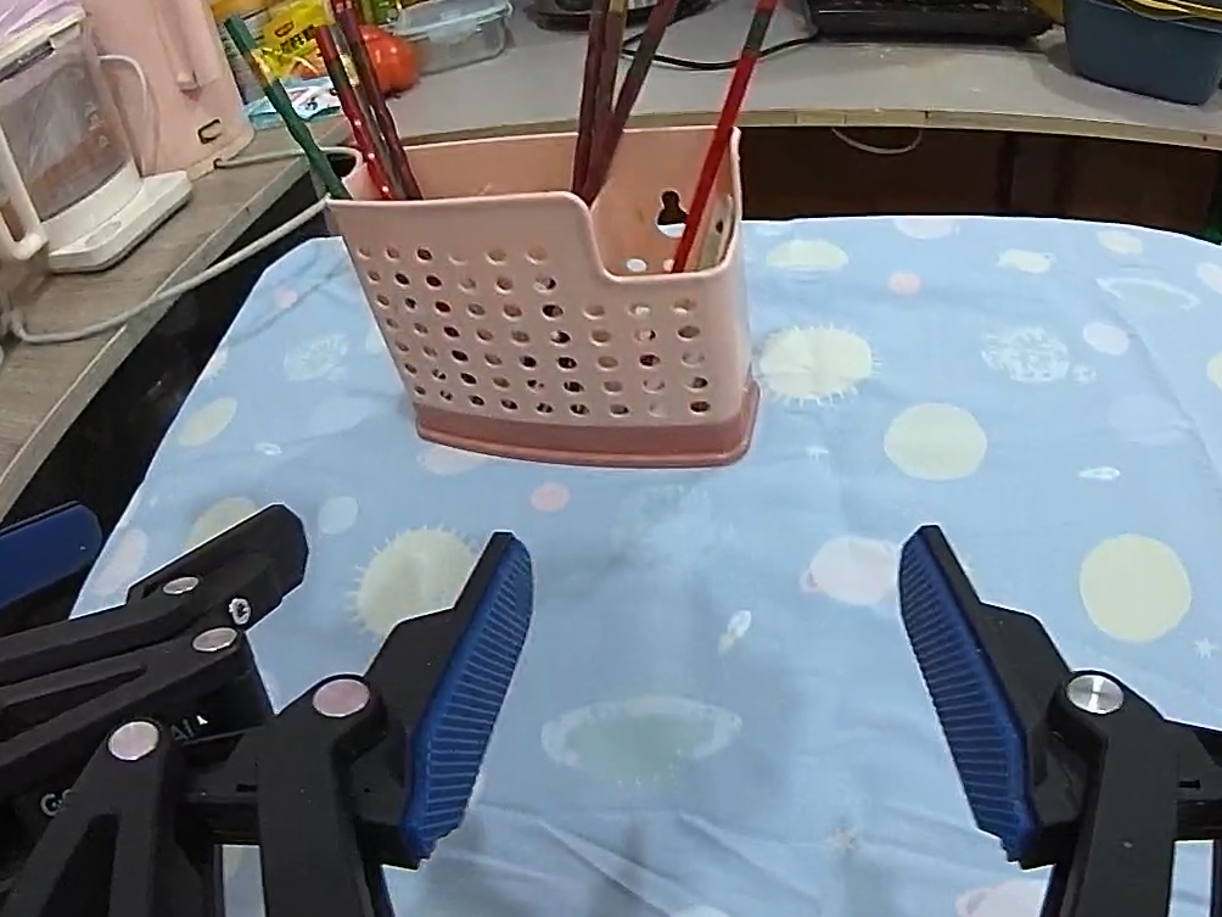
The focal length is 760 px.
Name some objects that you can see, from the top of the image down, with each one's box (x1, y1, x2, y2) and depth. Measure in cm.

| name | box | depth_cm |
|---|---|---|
| red tomato | [360, 24, 420, 95] | 77.8 |
| chopstick | [315, 26, 393, 200] | 33.5 |
| pink plastic utensil holder | [331, 127, 758, 468] | 32.6 |

